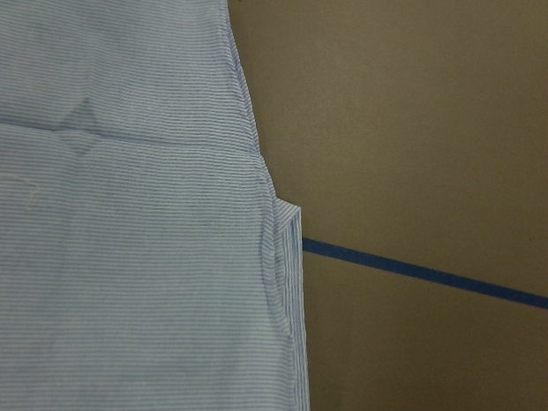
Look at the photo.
From this vantage point, how far off is pixel 506,251? Tell me briefly.
33.9 centimeters from the camera.
Is pixel 286,20 at less than 20 centimeters from the camera?
No
Estimate the true distance between pixel 207,27 and pixel 421,204. Tell me briefly.
The distance is about 21.9 centimeters.
